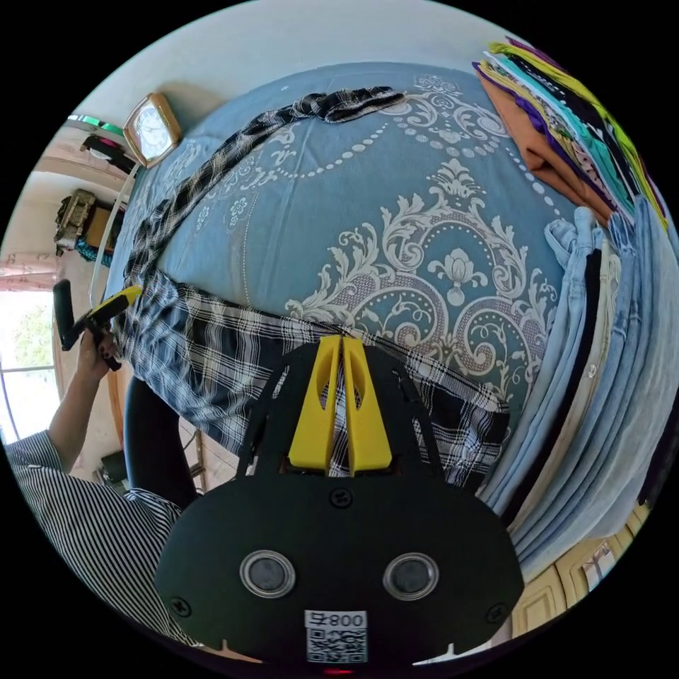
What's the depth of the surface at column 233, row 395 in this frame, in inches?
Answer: roughly 11.9 inches
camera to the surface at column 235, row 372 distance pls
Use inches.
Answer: roughly 11.9 inches
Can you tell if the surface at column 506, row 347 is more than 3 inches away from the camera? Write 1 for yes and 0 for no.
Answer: 1
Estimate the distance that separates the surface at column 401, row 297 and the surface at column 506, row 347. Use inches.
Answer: roughly 5.8 inches
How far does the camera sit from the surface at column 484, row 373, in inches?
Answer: roughly 7.9 inches
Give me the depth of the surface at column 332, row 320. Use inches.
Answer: roughly 10.0 inches
